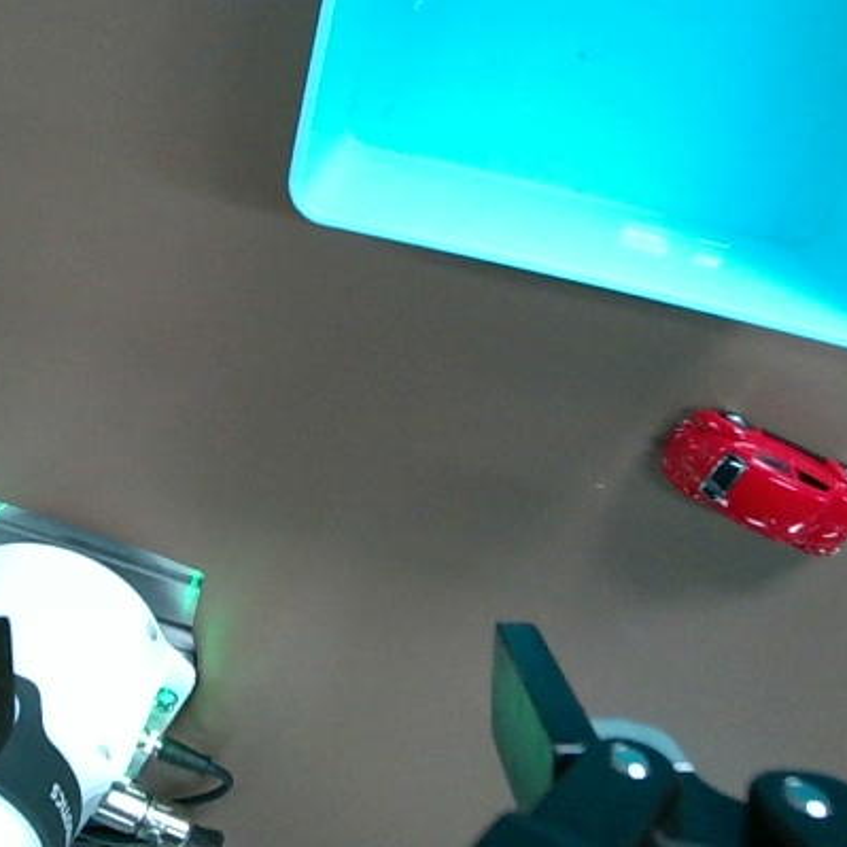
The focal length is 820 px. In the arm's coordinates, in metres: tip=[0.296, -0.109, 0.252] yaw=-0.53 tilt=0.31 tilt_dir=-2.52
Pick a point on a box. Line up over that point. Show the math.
Box: at (523, 221)
Where the gripper would land: (355, 256)
Error right in the image ≈ 0.071 m
Error up in the image ≈ 0.033 m
Image right, in the arm's axes = (cos(yaw), sin(yaw)) = (cos(-0.53), sin(-0.53)) = (0.863, -0.506)
Image up, in the arm's axes = (-sin(yaw), cos(yaw)) = (0.506, 0.863)
Move = error right × image right + error up × image up = 0.071 × (0.863, -0.506) + 0.033 × (0.506, 0.863) = (0.078, -0.007) m
New position = tip + move = (0.296, -0.109) + (0.078, -0.007) = (0.374, -0.116) m
Length of the move = √(0.078² + (-0.007)²) = 0.078 m
Lined up already (within 0.02 m)? 0.078 ≥ 0.02, so no
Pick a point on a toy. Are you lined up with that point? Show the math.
Toy: at (771, 478)
Where the gripper would land: (355, 256)
Error right in the image ≈ 0.201 m
Error up in the image ≈ -0.093 m
Image right, in the arm's axes = (cos(yaw), sin(yaw)) = (cos(-0.53), sin(-0.53)) = (0.863, -0.506)
Image up, in the arm's axes = (-sin(yaw), cos(yaw)) = (0.506, 0.863)
Move = error right × image right + error up × image up = 0.201 × (0.863, -0.506) + (-0.093) × (0.506, 0.863) = (0.126, -0.182) m
New position = tip + move = (0.296, -0.109) + (0.126, -0.182) = (0.422, -0.291) m
Length of the move = √(0.126² + (-0.182)²) = 0.221 m
Lined up (within 0.02 m)? 0.221 ≥ 0.02, so no
